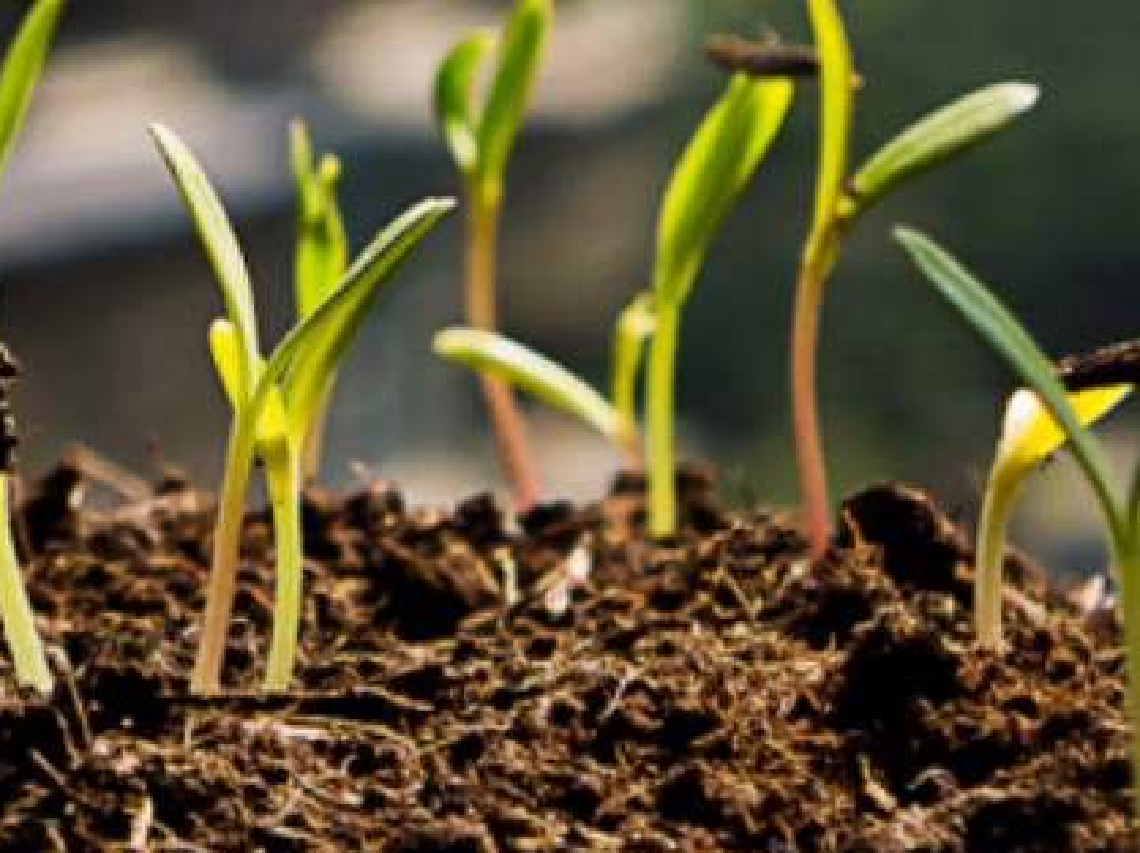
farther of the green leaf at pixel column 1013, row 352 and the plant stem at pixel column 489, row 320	the plant stem
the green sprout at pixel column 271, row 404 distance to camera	20cm
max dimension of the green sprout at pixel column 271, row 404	5cm
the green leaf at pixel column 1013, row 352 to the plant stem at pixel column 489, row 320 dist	12cm
